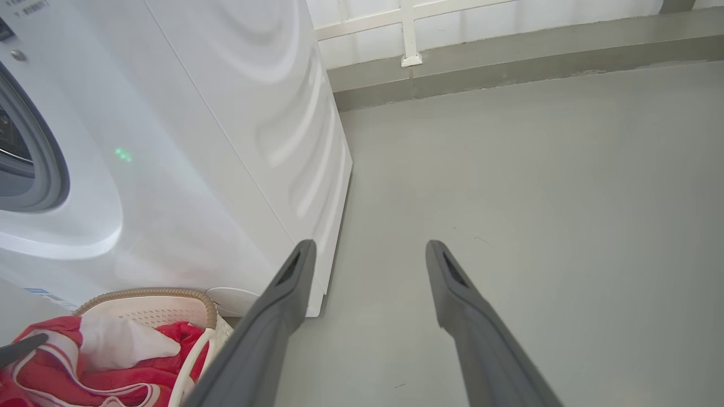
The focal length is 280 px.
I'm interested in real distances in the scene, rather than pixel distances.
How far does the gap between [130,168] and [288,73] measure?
25.8 centimetres

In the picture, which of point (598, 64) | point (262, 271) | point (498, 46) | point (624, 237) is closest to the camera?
point (262, 271)

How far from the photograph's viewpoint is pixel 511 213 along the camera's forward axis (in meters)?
0.542

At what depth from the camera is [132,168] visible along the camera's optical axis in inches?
9.73

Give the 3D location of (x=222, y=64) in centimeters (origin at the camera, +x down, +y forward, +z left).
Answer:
(-14.0, 27.7, 14.0)

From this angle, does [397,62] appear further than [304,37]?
Yes

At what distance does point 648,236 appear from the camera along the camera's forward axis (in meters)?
0.439

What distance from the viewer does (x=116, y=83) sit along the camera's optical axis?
0.614 ft

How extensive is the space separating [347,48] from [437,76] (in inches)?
14.90

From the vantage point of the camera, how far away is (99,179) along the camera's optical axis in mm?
288

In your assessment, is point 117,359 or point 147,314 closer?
point 117,359

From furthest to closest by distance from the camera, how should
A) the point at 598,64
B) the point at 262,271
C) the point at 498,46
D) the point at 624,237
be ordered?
the point at 498,46 → the point at 598,64 → the point at 624,237 → the point at 262,271

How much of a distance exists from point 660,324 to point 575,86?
0.707m

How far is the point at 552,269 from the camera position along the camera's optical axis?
1.452 feet

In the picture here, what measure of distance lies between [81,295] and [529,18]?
4.978 ft

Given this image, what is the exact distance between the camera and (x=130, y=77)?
0.187m

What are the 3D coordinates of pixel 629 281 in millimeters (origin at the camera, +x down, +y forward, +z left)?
(119, 400, -406)

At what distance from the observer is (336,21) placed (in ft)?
3.184

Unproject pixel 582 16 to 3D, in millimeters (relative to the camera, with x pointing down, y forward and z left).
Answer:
(-677, 957, -805)

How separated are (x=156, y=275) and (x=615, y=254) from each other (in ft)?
2.368

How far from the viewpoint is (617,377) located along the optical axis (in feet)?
1.070

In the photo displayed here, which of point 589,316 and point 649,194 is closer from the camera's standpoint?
point 589,316

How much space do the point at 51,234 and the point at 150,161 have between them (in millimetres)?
324
